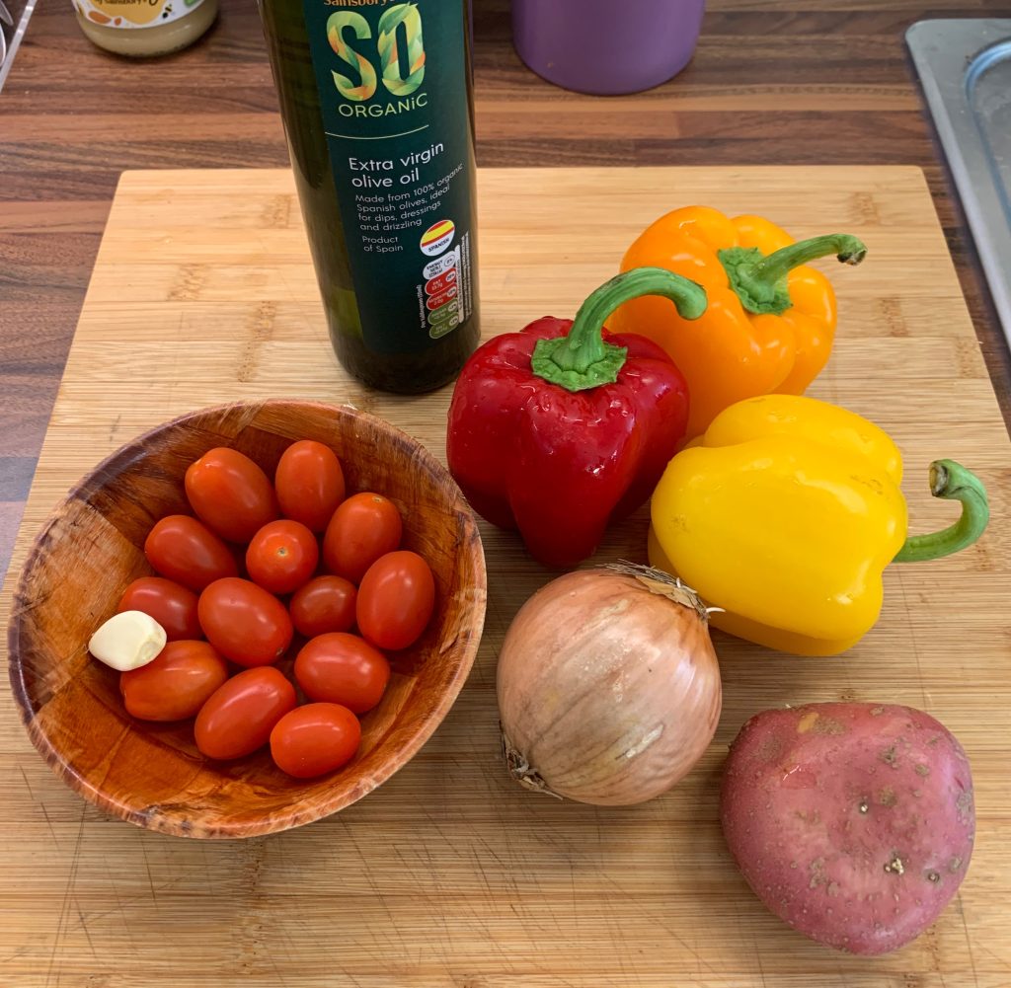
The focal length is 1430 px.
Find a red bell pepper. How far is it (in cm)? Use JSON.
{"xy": [570, 421], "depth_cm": 47.0}
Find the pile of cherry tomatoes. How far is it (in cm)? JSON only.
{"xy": [272, 603], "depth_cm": 47.0}
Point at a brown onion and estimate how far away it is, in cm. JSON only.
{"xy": [607, 687], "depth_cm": 43.2}
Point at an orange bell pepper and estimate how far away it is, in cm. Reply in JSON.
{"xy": [742, 305], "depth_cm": 51.3}
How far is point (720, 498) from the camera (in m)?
0.471
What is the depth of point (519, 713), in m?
0.443
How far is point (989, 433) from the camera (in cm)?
55.2
